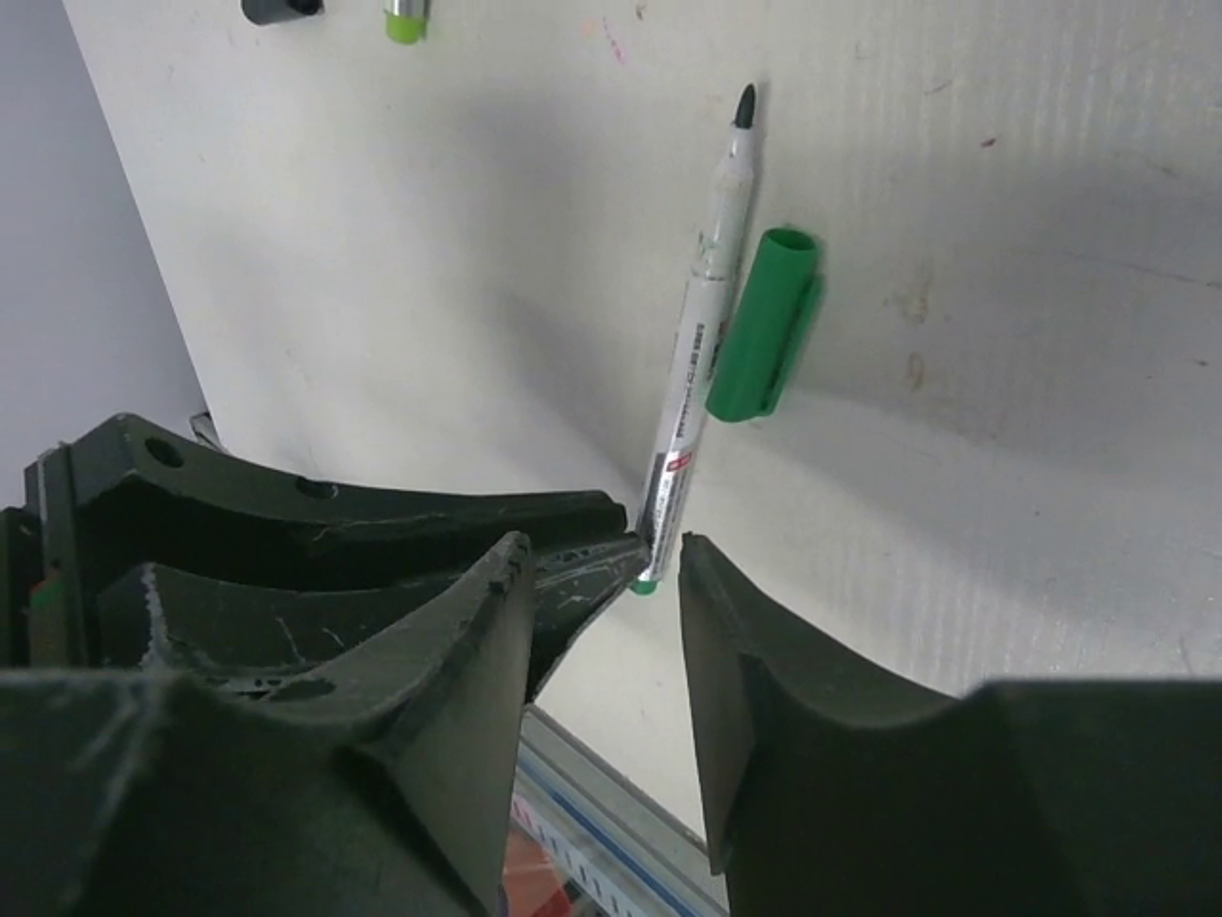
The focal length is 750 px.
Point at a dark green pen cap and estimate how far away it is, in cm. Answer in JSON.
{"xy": [783, 295], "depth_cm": 14.4}
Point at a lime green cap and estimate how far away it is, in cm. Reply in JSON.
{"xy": [405, 29], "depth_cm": 19.9}
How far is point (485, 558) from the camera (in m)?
0.129
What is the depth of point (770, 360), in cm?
15.3
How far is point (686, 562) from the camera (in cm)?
13.3
